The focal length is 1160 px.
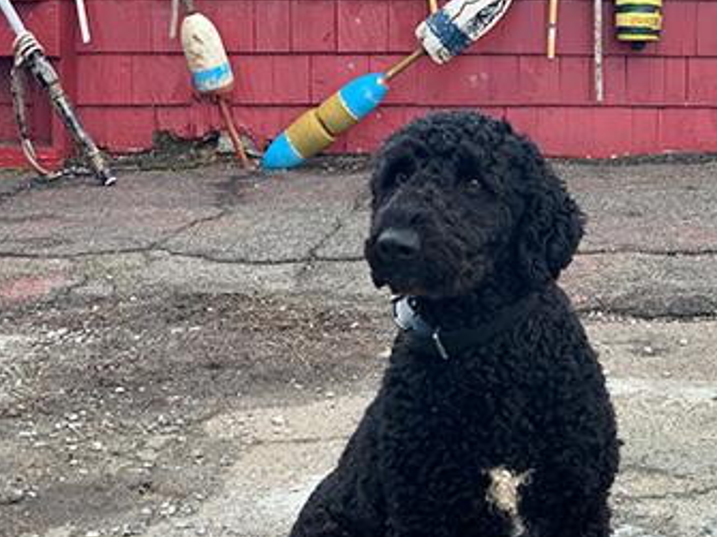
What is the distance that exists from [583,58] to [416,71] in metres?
1.10

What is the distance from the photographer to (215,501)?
10.1ft

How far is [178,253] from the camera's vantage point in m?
5.45

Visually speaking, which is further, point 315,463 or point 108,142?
point 108,142

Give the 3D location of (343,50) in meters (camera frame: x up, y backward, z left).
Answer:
(1.44, -7.61, 0.10)

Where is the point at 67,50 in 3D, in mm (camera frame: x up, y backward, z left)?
(1423, -7652, 1888)

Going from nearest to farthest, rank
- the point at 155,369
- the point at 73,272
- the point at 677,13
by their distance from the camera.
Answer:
1. the point at 155,369
2. the point at 73,272
3. the point at 677,13

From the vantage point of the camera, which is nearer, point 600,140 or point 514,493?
point 514,493

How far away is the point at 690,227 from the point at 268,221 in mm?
2103

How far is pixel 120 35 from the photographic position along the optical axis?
7720mm

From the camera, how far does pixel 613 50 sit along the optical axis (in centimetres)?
744

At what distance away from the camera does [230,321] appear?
4.53 metres

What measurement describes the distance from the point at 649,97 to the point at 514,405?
234 inches

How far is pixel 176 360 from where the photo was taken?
13.6ft

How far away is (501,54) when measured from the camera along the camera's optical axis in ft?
24.6

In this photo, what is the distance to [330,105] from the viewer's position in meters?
7.30

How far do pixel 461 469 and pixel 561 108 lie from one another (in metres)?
5.90

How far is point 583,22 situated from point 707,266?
299 centimetres

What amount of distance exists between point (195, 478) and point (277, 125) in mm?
4790

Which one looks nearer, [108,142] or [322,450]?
[322,450]

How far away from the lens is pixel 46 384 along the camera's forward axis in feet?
13.1

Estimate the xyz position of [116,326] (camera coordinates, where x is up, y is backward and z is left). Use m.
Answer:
(-0.22, -4.56, 0.92)

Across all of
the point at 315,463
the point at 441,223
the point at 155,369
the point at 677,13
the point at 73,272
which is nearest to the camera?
the point at 441,223
